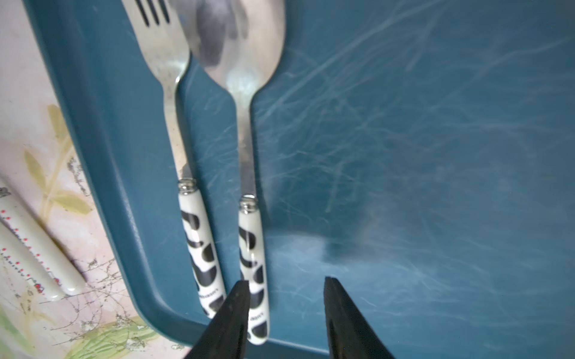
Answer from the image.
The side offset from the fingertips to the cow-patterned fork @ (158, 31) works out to 5.3 cm to the left.
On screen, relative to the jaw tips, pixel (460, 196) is higher.
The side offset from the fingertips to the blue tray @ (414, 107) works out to 5.1 cm to the right.
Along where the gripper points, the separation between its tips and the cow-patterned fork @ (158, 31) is 3.7 cm.
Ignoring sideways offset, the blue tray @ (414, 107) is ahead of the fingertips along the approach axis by 2.1 cm.
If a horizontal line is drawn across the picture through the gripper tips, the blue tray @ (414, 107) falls above it.
